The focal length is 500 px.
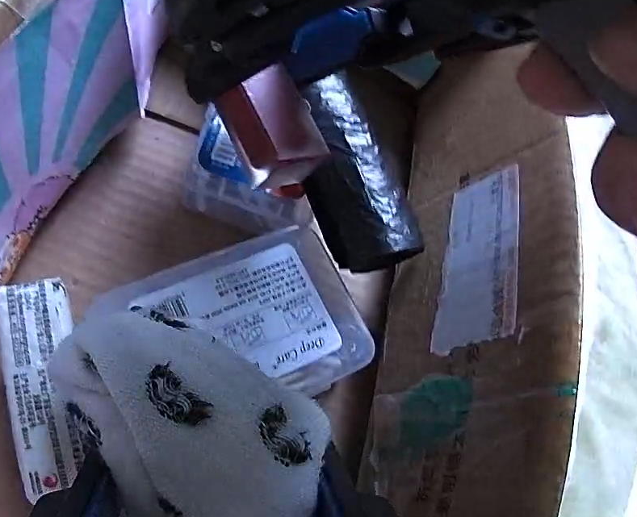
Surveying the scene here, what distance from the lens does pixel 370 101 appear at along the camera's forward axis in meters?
0.28

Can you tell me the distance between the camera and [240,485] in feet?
0.33

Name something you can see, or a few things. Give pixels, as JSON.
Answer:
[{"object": "bedspread", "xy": [618, 349]}, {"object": "cardboard box", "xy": [472, 335]}]

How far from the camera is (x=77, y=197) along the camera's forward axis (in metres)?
0.20

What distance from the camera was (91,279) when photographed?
188 mm

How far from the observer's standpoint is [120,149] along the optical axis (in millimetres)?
217

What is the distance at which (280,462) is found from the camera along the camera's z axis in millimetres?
104
